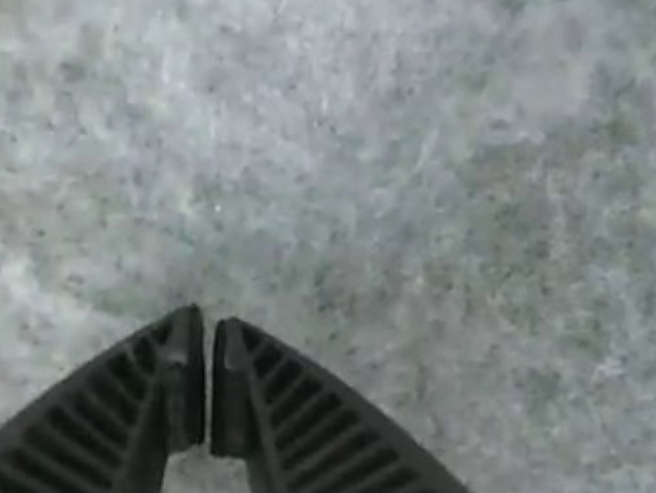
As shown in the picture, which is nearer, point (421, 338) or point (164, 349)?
point (164, 349)

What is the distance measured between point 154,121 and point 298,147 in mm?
22

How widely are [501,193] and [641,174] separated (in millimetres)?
24

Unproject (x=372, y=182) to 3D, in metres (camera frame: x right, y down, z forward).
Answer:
(0.007, -0.010, 0.133)

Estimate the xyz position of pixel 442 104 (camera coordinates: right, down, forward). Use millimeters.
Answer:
(18, -22, 134)

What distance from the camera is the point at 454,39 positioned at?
13.4 cm

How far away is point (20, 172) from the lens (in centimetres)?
12.2

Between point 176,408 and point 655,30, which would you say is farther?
point 655,30

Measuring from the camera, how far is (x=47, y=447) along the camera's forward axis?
9.7 cm

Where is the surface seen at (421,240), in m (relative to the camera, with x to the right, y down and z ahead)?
(0.014, -0.001, 0.135)

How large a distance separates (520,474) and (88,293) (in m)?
0.07

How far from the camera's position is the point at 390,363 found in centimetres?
13.6

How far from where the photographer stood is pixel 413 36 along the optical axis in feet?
0.43

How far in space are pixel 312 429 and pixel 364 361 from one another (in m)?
0.03

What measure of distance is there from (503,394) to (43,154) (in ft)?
0.26

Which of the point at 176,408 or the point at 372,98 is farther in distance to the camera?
the point at 372,98

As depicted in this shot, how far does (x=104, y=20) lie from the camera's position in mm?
123

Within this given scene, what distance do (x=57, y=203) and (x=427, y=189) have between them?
55 mm

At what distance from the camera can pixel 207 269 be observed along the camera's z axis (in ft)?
0.42

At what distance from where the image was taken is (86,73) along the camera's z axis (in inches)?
4.84

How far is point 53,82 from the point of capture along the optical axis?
0.12 metres
